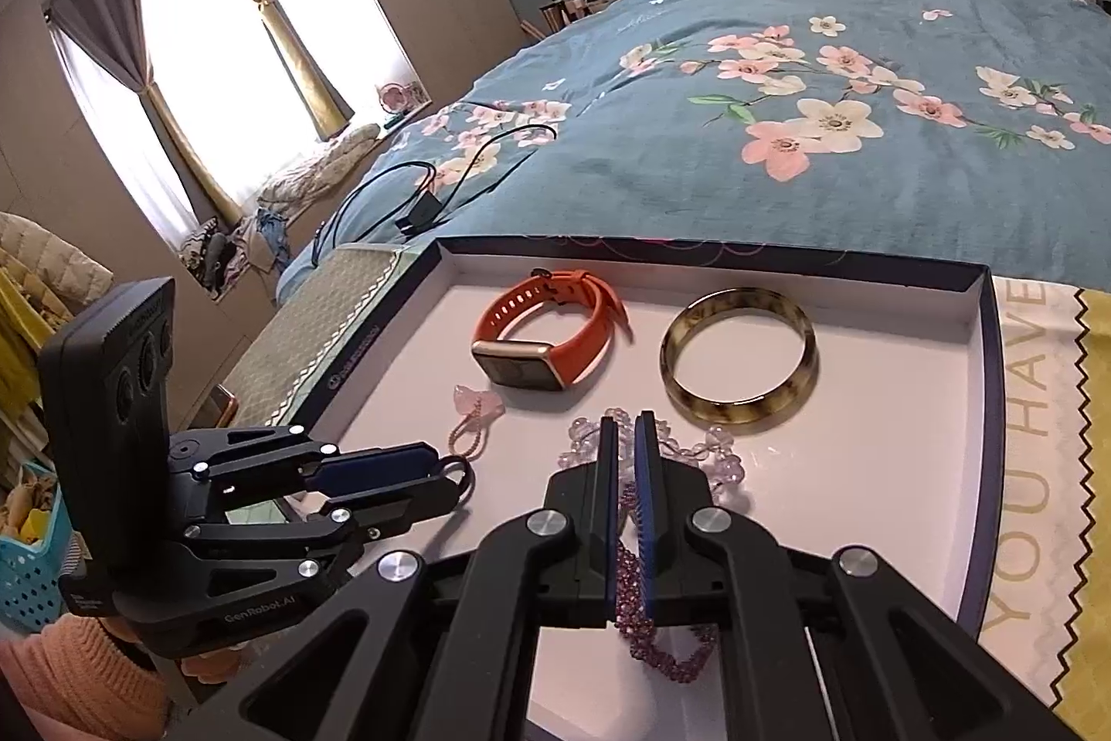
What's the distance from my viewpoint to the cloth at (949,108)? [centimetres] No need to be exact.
About 39 centimetres.
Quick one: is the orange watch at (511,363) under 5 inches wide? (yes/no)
yes
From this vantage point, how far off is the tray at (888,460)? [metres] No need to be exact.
Around 0.13 metres.
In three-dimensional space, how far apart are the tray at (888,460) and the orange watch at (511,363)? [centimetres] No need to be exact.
Looks like 15 centimetres.
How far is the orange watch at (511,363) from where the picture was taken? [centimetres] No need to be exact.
Its depth is about 20 centimetres.
